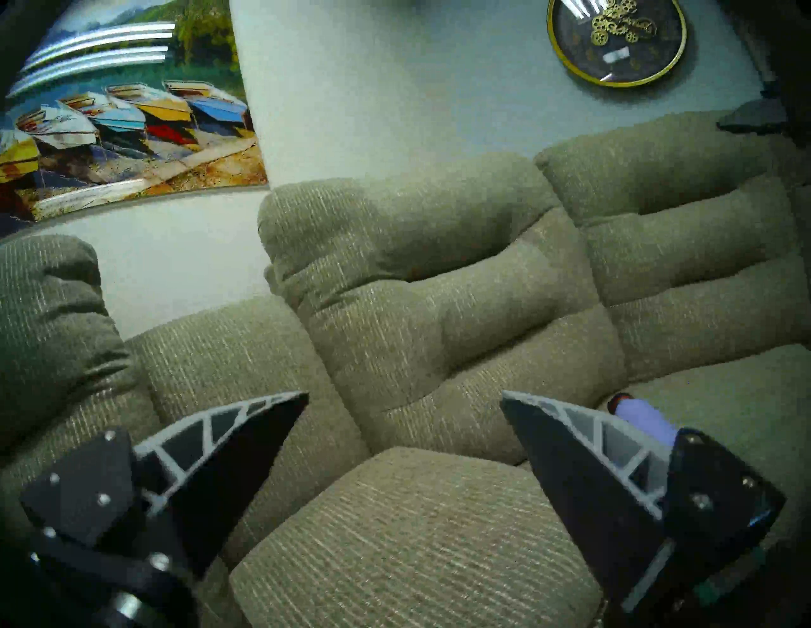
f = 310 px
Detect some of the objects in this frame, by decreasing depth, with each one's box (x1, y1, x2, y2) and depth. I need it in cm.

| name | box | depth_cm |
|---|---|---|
| boat painting | [163, 80, 248, 123] | 76.6 |
| boat painting | [105, 83, 192, 122] | 66.8 |
| beige fabric sofa | [0, 112, 811, 628] | 66.4 |
| purple bottle | [608, 392, 678, 448] | 44.8 |

